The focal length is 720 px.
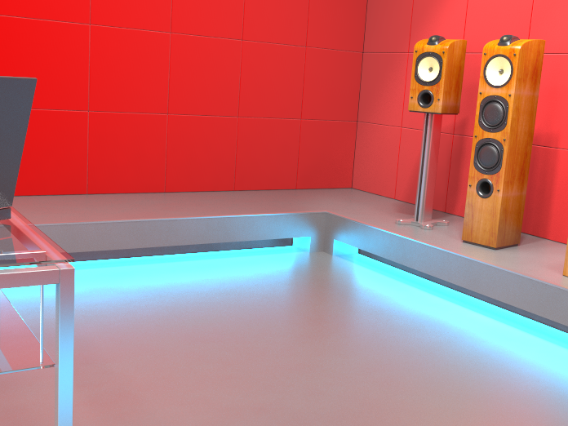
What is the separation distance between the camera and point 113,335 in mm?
2786

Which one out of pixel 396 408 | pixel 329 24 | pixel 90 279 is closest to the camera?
pixel 396 408

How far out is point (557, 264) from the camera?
3.37m

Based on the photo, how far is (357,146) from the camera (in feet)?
17.6

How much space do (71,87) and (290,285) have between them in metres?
1.78

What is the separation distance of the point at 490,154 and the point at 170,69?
2069mm

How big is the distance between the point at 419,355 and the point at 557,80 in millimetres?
1907

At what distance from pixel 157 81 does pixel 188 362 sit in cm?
240

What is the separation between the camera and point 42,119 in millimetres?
4186

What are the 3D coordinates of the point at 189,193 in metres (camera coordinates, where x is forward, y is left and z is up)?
(4.72, 0.61, 0.13)

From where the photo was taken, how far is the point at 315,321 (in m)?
3.10

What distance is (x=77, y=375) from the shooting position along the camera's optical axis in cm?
240

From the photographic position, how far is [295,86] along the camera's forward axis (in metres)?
5.03

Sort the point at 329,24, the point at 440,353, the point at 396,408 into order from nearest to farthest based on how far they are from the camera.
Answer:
the point at 396,408
the point at 440,353
the point at 329,24

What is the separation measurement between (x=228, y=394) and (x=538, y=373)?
1.18m

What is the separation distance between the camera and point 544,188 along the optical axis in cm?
395

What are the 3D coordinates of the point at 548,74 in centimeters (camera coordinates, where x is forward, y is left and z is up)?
(390, -144, 75)

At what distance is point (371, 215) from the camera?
171 inches

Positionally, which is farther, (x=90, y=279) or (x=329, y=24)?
(x=329, y=24)

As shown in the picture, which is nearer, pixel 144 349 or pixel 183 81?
pixel 144 349

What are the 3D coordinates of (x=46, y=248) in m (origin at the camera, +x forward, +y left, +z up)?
(1.25, 0.41, -0.06)

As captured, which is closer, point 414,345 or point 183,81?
point 414,345

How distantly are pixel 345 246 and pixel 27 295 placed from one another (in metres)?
1.90
